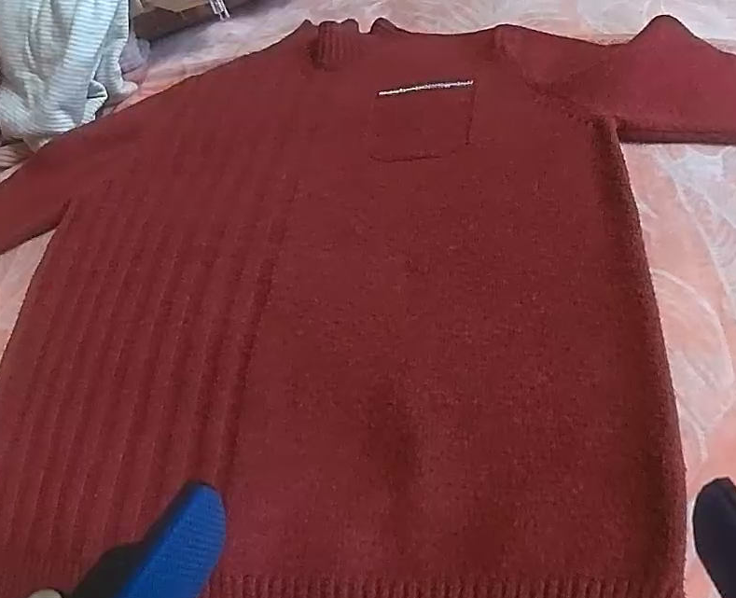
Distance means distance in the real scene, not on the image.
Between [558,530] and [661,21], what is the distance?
0.45 m

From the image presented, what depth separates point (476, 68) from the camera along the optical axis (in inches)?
18.82

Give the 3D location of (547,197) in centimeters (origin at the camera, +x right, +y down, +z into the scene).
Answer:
(11.8, -6.9, 36.7)

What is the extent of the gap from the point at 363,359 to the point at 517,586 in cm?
15.1

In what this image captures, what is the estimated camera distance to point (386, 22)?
1.865 feet

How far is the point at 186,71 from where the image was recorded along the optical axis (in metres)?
0.63

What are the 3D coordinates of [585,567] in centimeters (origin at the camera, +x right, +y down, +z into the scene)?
(9.5, 12.1, 22.3)

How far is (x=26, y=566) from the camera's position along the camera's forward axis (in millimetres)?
284

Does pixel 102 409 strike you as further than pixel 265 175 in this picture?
No

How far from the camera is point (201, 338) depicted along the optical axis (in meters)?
0.36

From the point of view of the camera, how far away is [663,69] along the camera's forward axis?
41.5 centimetres

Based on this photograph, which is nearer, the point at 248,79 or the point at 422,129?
the point at 422,129

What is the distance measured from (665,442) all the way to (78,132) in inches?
25.27

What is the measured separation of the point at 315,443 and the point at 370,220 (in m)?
0.16

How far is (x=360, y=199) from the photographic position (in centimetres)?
40.7

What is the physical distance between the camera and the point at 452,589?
0.778 feet

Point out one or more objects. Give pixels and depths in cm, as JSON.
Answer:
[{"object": "dark red knitted sweater", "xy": [345, 352], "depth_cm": 33.0}]

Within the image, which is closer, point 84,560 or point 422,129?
point 84,560
